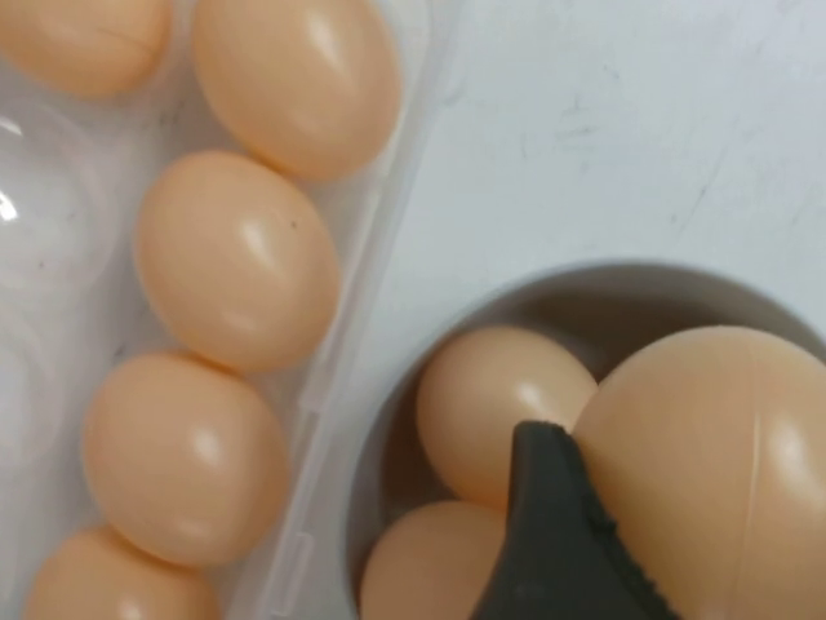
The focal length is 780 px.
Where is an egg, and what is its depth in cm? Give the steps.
Location: (236, 258)
Edges: (142, 208), (332, 319)
Apparent size = √((332 - 142)² + (319 - 208)²) = 220 px
Physical size ≈ 4.9 cm
Distance from the camera = focal length · physical size / apparent size = 780 · 4.9 / 220 = 17.4 cm
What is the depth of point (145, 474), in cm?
17.3
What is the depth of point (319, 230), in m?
0.185
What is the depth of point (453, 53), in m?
0.206
